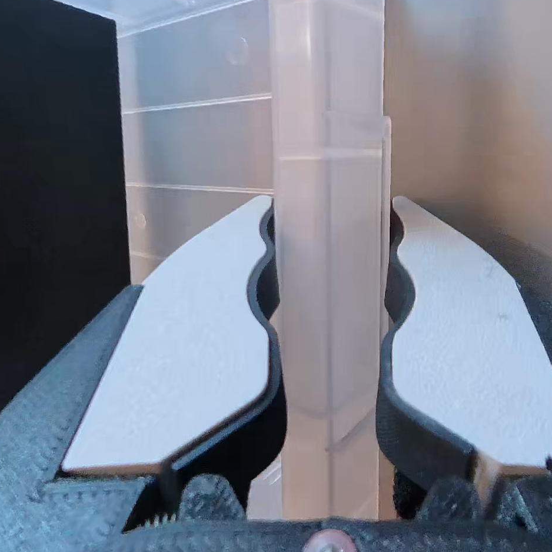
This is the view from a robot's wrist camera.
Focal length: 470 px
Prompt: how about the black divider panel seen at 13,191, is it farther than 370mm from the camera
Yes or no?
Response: no

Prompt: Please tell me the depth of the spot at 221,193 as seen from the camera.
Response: The camera is separated from the spot at 221,193 by 183mm.

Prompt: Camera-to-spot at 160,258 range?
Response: Along the camera's viewing axis, the spot at 160,258 is 216mm out.

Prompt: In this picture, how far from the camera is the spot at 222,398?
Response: The spot at 222,398 lies at roughly 75mm from the camera.

